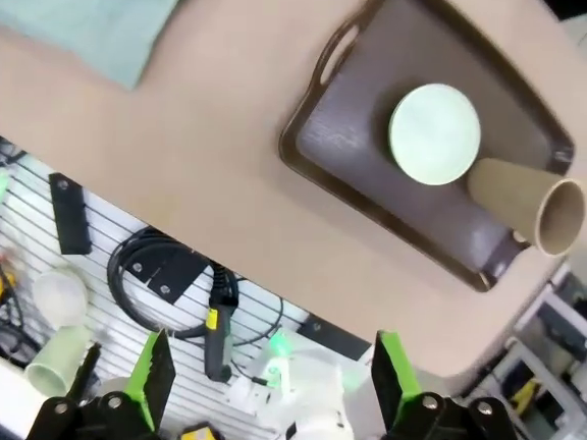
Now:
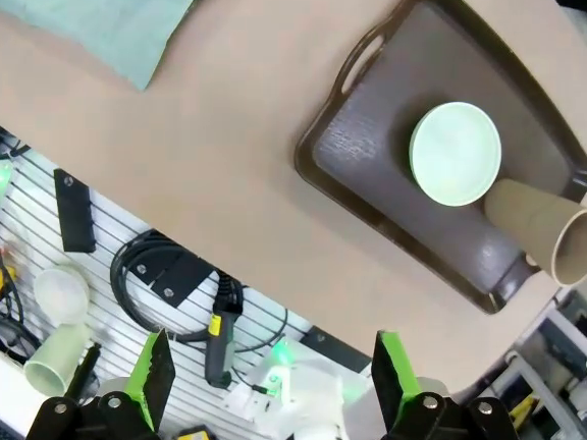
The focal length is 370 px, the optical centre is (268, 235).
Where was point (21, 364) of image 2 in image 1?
[23, 368]
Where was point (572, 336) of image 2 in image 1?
[571, 319]
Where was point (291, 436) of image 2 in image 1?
[293, 425]
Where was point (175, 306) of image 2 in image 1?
[172, 302]
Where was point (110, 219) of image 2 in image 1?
[105, 220]
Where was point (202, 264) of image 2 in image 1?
[196, 259]
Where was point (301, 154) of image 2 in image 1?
[284, 143]
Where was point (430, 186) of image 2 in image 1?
[411, 168]
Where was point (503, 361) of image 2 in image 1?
[503, 347]
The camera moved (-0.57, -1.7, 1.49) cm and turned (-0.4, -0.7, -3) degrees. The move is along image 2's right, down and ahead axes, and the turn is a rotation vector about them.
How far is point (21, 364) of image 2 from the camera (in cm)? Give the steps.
Match in image 1: (23, 368)
Lens distortion: too large to triangulate
Depth by eye ~ 65.8 cm
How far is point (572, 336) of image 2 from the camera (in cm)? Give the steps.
Match in image 1: (571, 319)
Lens distortion: too large to triangulate
Depth by eye ~ 136.6 cm
